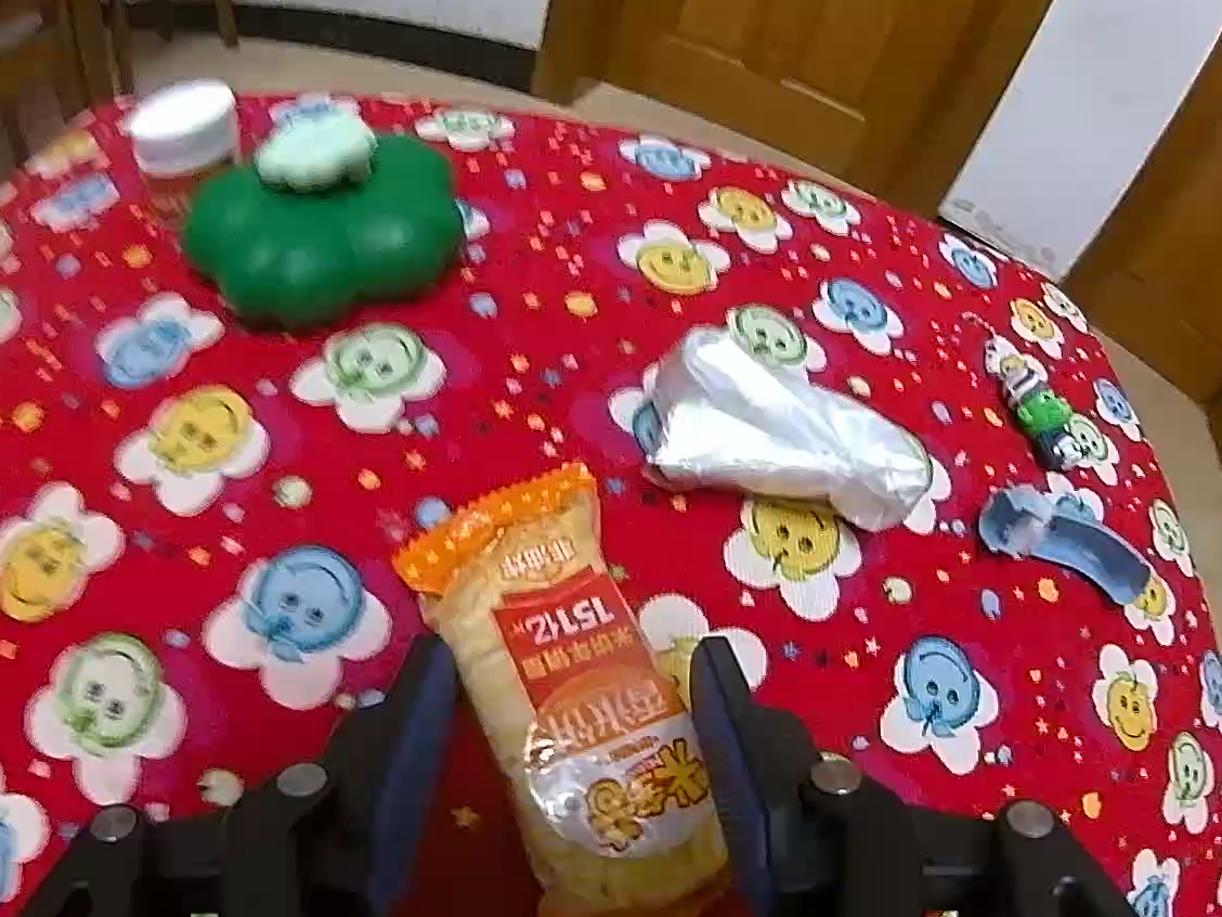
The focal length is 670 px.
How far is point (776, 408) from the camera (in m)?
0.155
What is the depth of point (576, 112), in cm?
141.1
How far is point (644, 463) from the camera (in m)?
0.173
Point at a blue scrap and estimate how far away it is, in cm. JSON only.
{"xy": [1068, 541], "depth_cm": 18.0}
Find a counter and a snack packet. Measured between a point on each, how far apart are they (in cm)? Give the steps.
Counter: pixel (48, 438), depth ≈ 14.4 cm
Snack packet: pixel (579, 720), depth ≈ 11.3 cm
Gap in the image plane ≈ 16.0 cm
Depth gap = 14.4 − 11.3 = 3.1 cm
Distance = √(gap in the image plane² + depth gap²) = √(16.0² + 3.1²) = 16.3 cm
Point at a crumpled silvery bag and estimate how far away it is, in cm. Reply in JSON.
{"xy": [787, 426], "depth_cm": 15.6}
